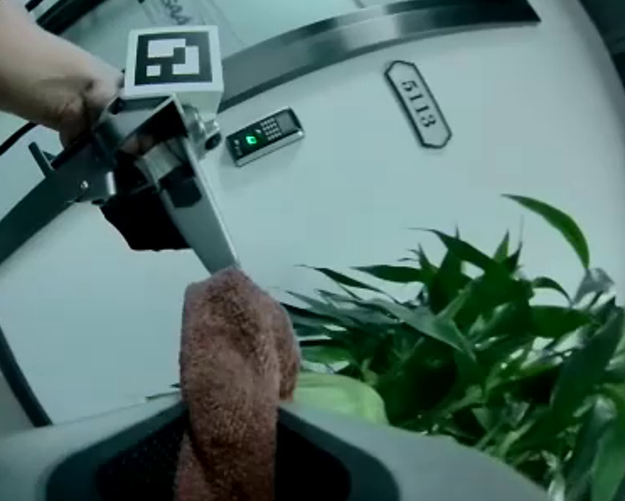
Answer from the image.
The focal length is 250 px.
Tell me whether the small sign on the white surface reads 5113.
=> Yes, the small sign reads 5113.
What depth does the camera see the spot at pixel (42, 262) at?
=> approx. 53.1 cm
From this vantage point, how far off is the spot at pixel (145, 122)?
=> approx. 12.3 cm
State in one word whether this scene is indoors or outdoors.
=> Indoors
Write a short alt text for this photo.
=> Gripper holding a reddish-brown cloth near leafy plants
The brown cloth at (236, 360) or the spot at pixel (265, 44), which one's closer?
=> the brown cloth at (236, 360)
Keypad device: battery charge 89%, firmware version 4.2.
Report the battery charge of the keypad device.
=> The keypad device's battery charge is 89%.
